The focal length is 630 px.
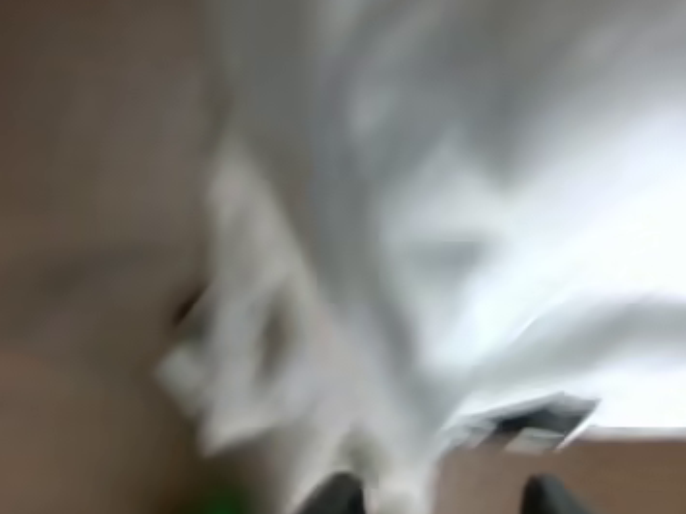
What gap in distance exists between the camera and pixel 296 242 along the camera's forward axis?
0.19 metres

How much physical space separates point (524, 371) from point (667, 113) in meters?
0.10

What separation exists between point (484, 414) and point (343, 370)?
0.193ft

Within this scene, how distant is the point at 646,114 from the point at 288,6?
0.330 feet

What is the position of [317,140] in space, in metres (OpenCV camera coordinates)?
(-0.006, -0.031, 0.172)

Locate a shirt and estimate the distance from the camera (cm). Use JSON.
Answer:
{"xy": [598, 184], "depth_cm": 18.0}

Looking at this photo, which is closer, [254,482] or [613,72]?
[613,72]

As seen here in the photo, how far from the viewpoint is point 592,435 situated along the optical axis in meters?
0.24

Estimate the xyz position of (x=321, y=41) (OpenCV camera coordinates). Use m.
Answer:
(-0.005, -0.053, 0.158)

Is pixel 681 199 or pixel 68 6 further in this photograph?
pixel 681 199

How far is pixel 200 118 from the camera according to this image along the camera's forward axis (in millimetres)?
169

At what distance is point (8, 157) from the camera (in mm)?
173

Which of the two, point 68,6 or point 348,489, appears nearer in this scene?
point 348,489

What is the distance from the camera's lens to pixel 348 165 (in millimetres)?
176

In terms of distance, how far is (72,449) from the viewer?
0.758ft

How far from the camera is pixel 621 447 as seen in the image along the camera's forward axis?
246 millimetres

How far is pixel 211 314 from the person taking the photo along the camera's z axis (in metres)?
0.20

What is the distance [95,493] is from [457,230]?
0.546 ft
